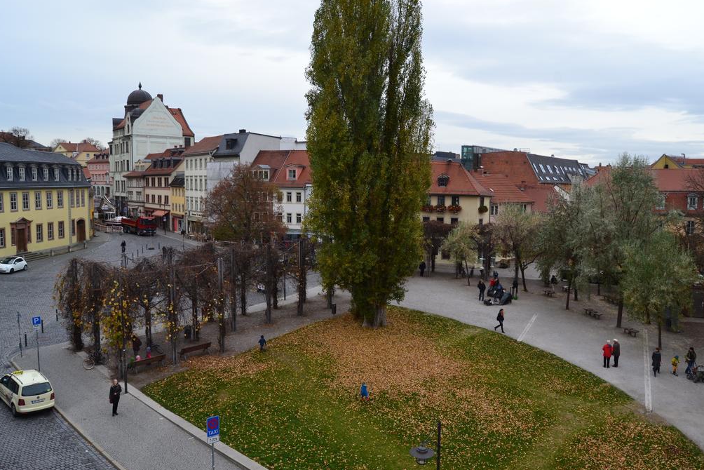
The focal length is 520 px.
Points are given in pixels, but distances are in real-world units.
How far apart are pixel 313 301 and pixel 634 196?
2197cm

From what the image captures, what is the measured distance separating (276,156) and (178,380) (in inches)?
1865

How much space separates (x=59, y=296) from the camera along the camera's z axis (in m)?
23.7

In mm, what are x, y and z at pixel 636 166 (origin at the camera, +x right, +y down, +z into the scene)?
(18022, -4334, 33017)

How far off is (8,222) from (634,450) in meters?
52.7

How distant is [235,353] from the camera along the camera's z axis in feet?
83.5

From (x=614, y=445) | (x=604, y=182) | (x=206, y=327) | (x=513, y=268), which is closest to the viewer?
(x=614, y=445)

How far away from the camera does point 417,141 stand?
93.8 ft

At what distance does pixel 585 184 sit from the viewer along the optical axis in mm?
37048

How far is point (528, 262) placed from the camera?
41.9m

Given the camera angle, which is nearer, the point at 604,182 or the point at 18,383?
the point at 18,383

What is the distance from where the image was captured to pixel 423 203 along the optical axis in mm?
29186

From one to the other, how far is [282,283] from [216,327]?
8.58 meters

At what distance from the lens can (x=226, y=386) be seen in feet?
70.3

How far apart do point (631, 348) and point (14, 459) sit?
91.2 feet

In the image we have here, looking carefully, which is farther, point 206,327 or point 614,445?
point 206,327

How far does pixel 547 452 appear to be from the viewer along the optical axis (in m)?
17.1

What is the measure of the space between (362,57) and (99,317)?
58.9ft

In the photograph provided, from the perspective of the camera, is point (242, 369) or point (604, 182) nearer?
point (242, 369)

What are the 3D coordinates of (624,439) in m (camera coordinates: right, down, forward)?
(9.48, 7.12, 18.11)

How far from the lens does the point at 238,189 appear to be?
158ft

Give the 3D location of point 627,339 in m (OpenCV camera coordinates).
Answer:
(15.52, 5.90, 29.28)

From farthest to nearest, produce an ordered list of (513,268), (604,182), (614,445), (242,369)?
1. (513,268)
2. (604,182)
3. (242,369)
4. (614,445)
